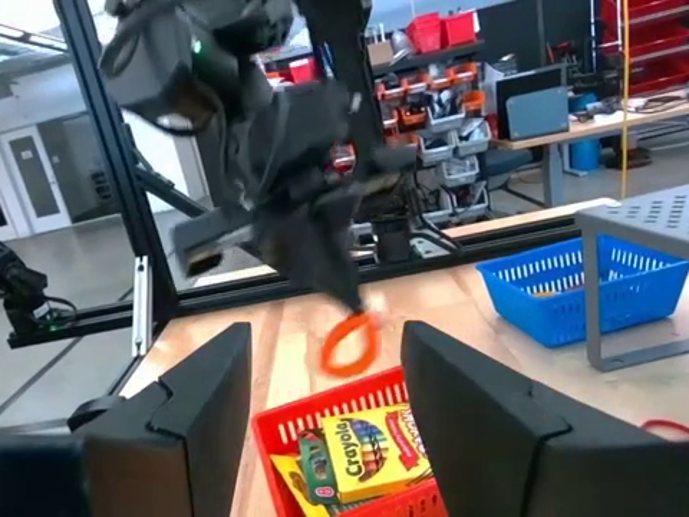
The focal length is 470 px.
(1) If this photo were mirrored left to right, would the part of the blue basket at pixel 643,275 end up on the left half?
Solution: yes
(2) Which border of the frame, left or right, lies nearest the blue basket at pixel 643,275?
Solution: right
